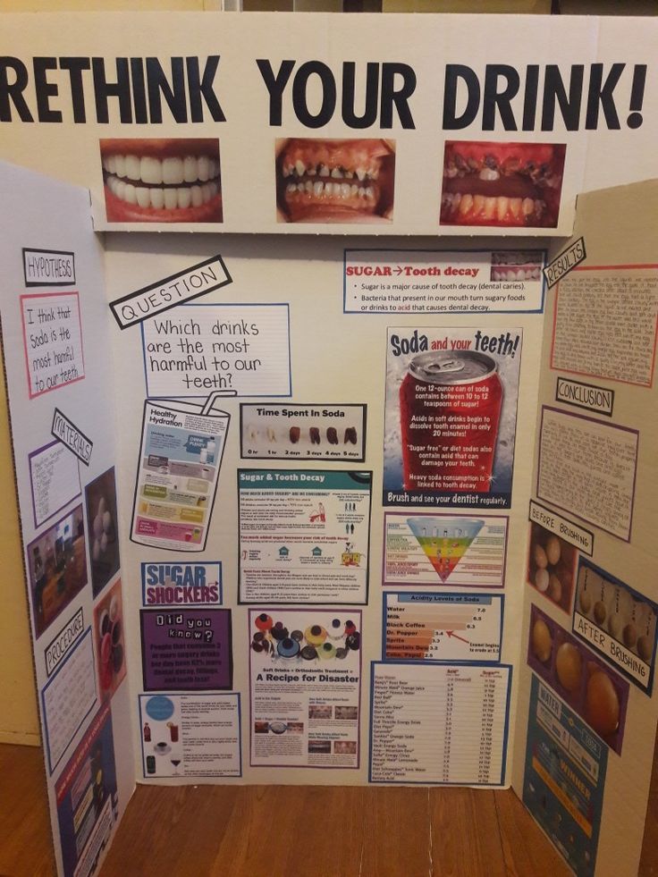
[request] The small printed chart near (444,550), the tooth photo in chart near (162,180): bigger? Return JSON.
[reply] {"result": "small printed chart"}
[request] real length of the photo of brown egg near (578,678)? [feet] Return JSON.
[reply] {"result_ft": 0.7}
